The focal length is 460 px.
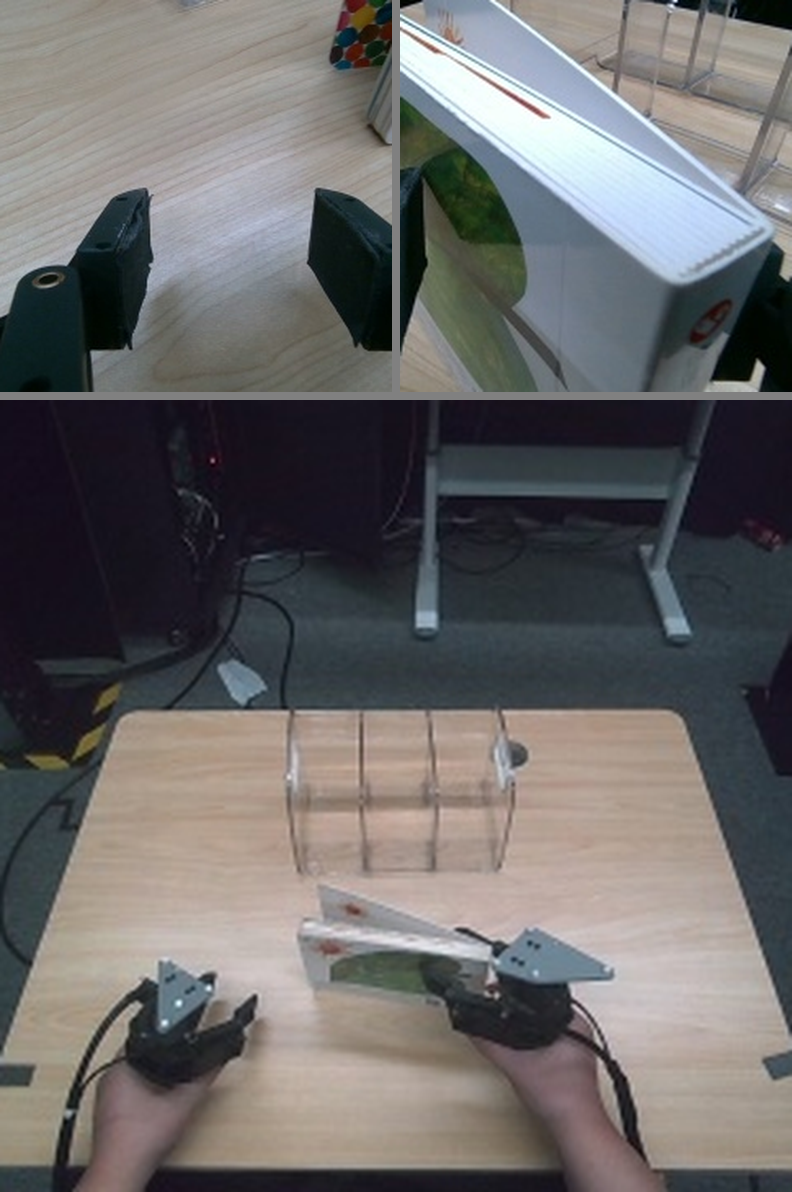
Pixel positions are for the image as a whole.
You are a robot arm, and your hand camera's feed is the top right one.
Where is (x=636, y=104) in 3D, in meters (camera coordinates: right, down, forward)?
(0.023, -0.056, 0.292)

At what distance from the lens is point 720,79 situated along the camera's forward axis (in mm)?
378

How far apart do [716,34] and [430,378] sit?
0.29 m

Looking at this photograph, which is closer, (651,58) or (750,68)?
(651,58)

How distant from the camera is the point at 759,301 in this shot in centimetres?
8.3

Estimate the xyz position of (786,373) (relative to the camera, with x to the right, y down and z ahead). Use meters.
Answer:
(0.028, 0.027, 0.077)

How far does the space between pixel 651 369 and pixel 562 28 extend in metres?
0.30

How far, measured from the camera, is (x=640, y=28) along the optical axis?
0.26 meters

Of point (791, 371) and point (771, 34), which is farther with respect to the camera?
point (771, 34)

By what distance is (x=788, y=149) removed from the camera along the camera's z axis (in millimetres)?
307

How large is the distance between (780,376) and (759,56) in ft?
1.26

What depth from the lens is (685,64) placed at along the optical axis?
1.266 ft

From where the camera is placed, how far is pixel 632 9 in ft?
0.79

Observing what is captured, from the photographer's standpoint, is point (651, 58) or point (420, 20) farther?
point (420, 20)

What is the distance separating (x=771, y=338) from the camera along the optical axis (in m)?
0.08

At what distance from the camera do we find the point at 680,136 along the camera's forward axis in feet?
1.01
